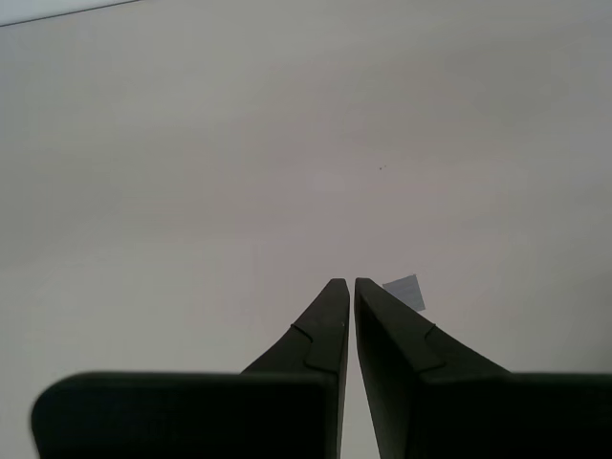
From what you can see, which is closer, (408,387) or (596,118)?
(408,387)

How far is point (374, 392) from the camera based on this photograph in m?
0.08

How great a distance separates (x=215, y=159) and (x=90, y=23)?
0.15m

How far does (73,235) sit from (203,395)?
0.28 metres

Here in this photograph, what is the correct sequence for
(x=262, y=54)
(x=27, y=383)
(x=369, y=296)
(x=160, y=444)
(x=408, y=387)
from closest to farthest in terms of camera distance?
(x=160, y=444) < (x=408, y=387) < (x=369, y=296) < (x=27, y=383) < (x=262, y=54)

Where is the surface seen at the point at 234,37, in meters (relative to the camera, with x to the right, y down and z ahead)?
(-0.061, -0.150, 0.285)

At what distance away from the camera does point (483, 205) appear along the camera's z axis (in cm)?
26.6

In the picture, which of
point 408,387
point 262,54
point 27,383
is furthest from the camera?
point 262,54

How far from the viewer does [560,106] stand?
0.28 m

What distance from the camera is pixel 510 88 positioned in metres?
0.28

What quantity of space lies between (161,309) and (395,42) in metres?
0.26

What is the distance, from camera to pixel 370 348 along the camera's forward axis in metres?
0.08

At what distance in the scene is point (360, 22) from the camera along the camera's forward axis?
287 mm

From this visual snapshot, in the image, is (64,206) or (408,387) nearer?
(408,387)

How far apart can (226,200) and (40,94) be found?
0.16 m

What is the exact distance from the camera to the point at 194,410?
0.03 m

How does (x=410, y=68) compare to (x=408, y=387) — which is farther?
(x=410, y=68)

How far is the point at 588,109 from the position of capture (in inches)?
10.87

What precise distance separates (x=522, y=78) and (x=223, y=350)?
29.2 centimetres

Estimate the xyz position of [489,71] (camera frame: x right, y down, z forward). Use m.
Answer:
(0.132, -0.122, 0.280)

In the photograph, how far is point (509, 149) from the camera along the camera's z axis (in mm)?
272

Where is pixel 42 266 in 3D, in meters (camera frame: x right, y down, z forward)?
(-0.187, 0.023, 0.255)

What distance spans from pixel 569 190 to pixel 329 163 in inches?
6.83
